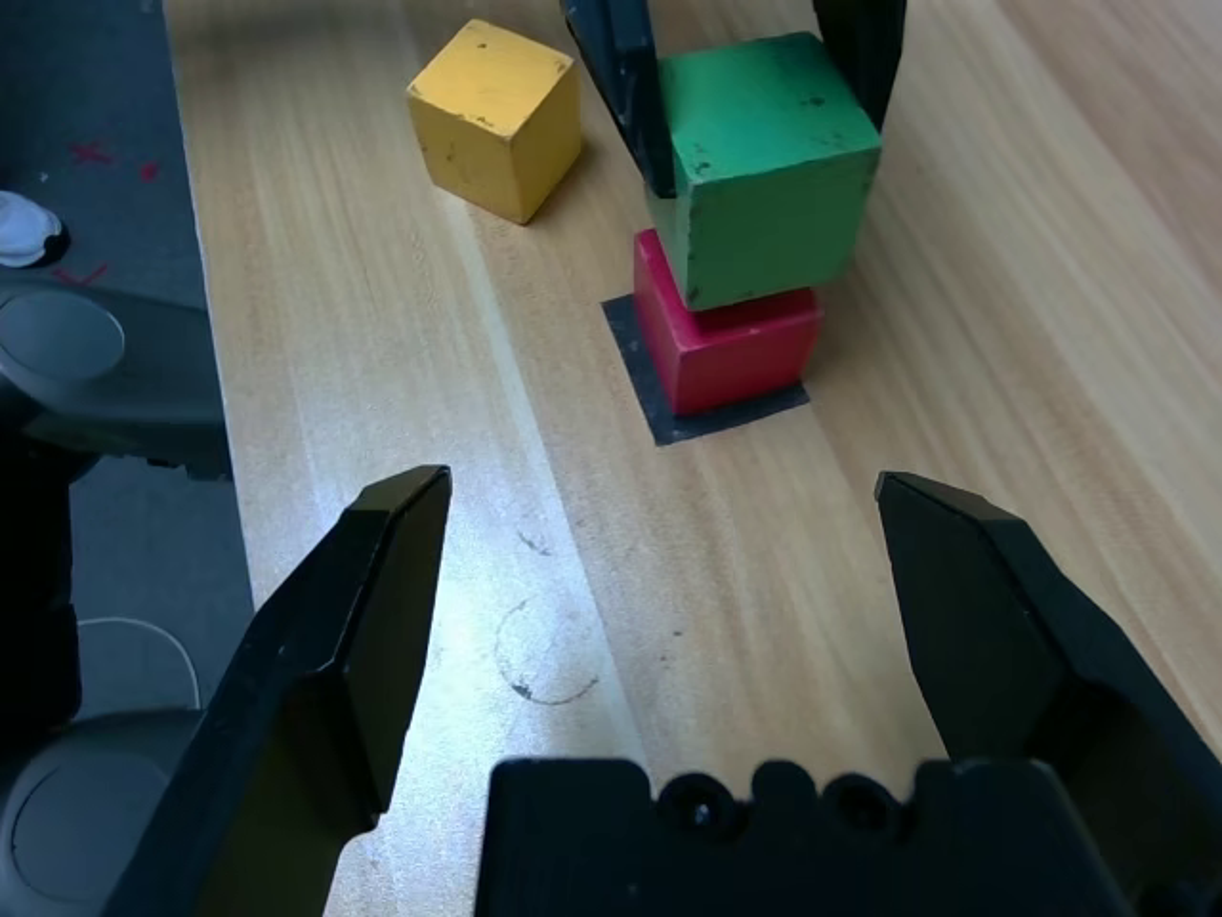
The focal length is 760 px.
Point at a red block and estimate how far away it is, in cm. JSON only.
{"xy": [722, 350], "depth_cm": 20.0}
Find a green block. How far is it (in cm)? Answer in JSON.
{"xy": [762, 170], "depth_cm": 15.5}
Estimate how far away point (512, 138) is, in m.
0.227
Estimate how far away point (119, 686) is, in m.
0.982
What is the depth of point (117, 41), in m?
1.403
